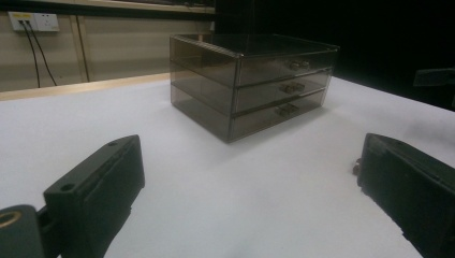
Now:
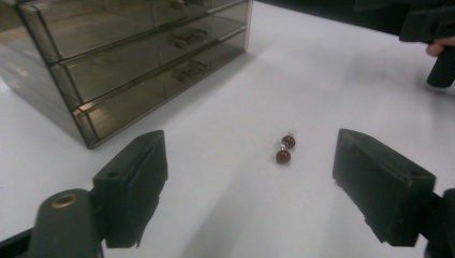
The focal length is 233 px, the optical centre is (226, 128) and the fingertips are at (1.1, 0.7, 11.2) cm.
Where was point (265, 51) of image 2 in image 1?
[337, 107]
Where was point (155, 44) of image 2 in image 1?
[272, 88]
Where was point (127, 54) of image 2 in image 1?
[259, 90]
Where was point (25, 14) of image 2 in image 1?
[238, 58]
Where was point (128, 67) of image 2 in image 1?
[257, 98]
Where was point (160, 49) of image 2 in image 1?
[274, 92]
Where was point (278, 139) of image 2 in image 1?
[353, 160]
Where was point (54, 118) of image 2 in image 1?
[205, 123]
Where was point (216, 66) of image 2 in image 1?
[301, 111]
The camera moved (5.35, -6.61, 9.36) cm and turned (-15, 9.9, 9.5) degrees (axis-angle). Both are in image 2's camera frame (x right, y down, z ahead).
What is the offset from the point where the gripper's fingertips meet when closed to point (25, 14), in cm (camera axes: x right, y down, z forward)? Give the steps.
In image 1: (238, 58)
Lens distortion: small
Corrected for the turn = (238, 58) rotated by (15, -9.9, -9.5) degrees = (178, -15)
Shift in x = 178 - 25 = 153 px
Pixels from centre = 178 - 226 = -48 px
Depth = (focal length * move right - pixels from centre * move ahead) / shift = (233 * 5.35 - (-48) * 9.36) / 153 = (1246.55 - (-449.28)) / 153 = 1695.83 / 153 = 11.1 cm
Right of the camera = (x - centre x) * depth / focal length = (25 - 226) * 11.1 / 233 = -9.6 cm
Down from the camera = (y - centre y) * depth / focal length = (14 - 128) * 11.1 / 233 = -5.4 cm
Offset = (right, down, depth) - fingertips = (-9.6, -5.4, 11.1) - (1.1, 0.7, 11.2) = (-10.7, -6.1, -0.1) cm
Between the fingers? no
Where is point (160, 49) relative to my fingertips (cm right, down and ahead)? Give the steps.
In image 1: (274, 92)
Lens distortion: small
Corrected for the turn = (274, 92) rotated by (15, -9.9, -9.5) degrees = (223, 22)
Shift in x = 223 - 160 = 63 px
Pixels from centre = 223 - 226 = -3 px
Depth = (focal length * move right - pixels from centre * move ahead) / shift = (233 * 5.35 - (-3) * 9.36) / 63 = (1246.55 - (-28.08)) / 63 = 1274.63 / 63 = 20.2 cm
Right of the camera = (x - centre x) * depth / focal length = (160 - 226) * 20.2 / 233 = -5.7 cm
Down from the camera = (y - centre y) * depth / focal length = (49 - 128) * 20.2 / 233 = -6.8 cm
Offset = (right, down, depth) - fingertips = (-5.7, -6.8, 20.2) - (1.1, 0.7, 11.2) = (-6.8, -7.5, 9.0) cm
Between the fingers? no
